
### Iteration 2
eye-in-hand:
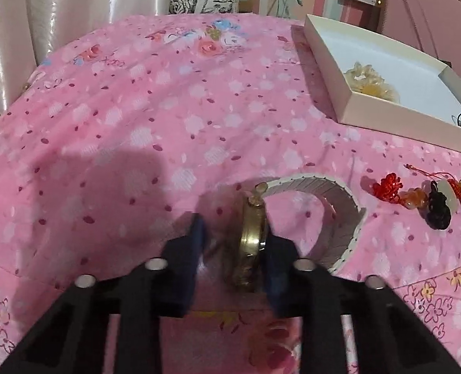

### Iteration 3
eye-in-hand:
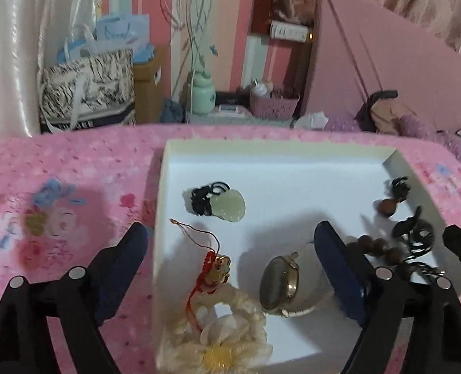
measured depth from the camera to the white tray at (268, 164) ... 0.277 m
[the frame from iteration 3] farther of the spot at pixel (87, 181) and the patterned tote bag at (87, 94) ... The patterned tote bag at (87, 94)
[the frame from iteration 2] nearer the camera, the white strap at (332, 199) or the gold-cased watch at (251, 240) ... The gold-cased watch
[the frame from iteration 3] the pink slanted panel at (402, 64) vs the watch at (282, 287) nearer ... The watch
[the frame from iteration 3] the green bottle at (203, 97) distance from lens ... 0.829 m
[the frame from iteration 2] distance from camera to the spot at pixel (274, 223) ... 0.129 m
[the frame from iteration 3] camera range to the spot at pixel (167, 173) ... 0.237 m
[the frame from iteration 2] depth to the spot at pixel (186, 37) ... 0.224 m
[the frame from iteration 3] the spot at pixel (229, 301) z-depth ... 0.150 m
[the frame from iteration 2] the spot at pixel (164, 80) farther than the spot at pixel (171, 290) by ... 0.117 m
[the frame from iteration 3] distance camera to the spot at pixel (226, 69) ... 0.845 m
